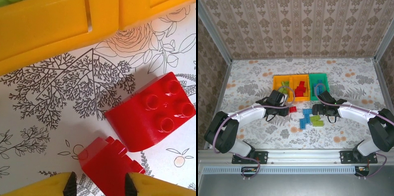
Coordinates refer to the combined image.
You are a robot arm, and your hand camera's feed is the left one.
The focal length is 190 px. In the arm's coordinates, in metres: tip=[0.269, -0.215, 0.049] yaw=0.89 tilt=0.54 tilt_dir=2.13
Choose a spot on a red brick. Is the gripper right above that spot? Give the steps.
Red brick: pixel (108, 172)
Going straight down, the gripper lands at: (96, 175)
Error right in the image ≈ 0.006 m
Error up in the image ≈ 0.002 m
Image right, in the arm's axes = (cos(yaw), sin(yaw)) = (cos(0.89), sin(0.89)) = (0.629, 0.777)
Image up, in the arm's axes = (-sin(yaw), cos(yaw)) = (-0.777, 0.629)
Move = error right * image right + error up * image up = 0.006 * (0.629, 0.777) + 0.002 * (-0.777, 0.629) = (0.002, 0.006) m
Target = tip + move = (0.269, -0.215) + (0.002, 0.006) = (0.271, -0.209) m
Distance to move = sqrt(0.002^2 + 0.006^2) = 0.006 m
Lined up (within 0.02 m)? 0.006 < 0.02, so yes
